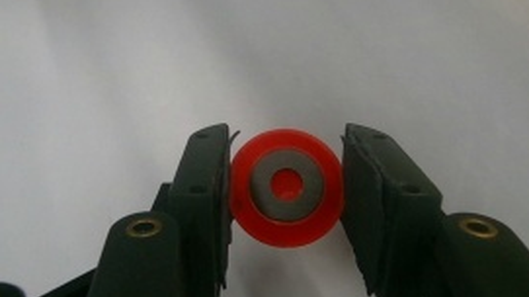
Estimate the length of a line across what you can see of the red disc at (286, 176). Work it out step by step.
Real size ≈ 2.4 cm
Opposite edges: (286, 129), (286, 247)
Size in the image = 247 − 129 = 118 px
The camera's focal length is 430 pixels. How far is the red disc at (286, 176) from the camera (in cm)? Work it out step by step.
Distance = focal length × real size ÷ size in the image = 430 × 2.4 ÷ 118 = 8.7 cm
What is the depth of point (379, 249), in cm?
7.4
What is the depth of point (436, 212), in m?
0.070
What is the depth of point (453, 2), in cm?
18.4
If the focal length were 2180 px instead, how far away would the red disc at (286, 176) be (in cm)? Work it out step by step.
Distance = focal length × real size ÷ size in the image = 2180 × 2.4 ÷ 118 = 44.3 cm
